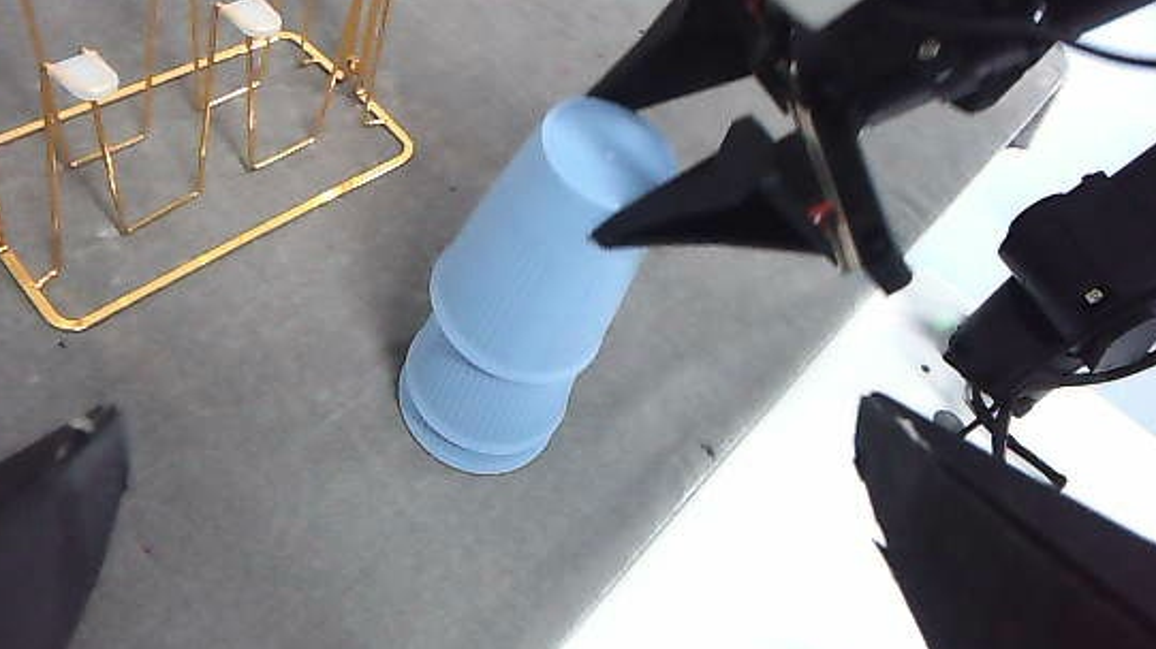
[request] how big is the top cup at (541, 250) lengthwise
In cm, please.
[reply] roughly 13 cm
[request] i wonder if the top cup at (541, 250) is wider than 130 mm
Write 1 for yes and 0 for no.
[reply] 0
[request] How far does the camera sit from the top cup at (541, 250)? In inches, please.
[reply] roughly 14 in
